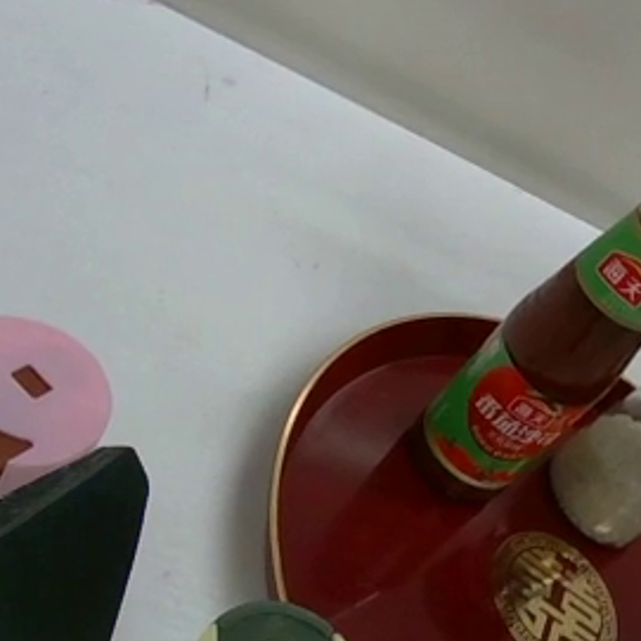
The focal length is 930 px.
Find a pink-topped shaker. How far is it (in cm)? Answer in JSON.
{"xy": [8, 400], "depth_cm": 22.5}
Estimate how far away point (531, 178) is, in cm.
69.1
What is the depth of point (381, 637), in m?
0.36
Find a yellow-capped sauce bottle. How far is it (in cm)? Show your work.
Position in the image: (575, 329)
Edges: (545, 284), (625, 364)
Apparent size = sqrt((625 - 545)^2 + (364 - 284)^2) = 113 px
Actual size: about 4.5 cm
Distance from the camera = focal length * actual size / apparent size = 930 * 4.5 / 113 = 37.0 cm
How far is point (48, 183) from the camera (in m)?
0.42
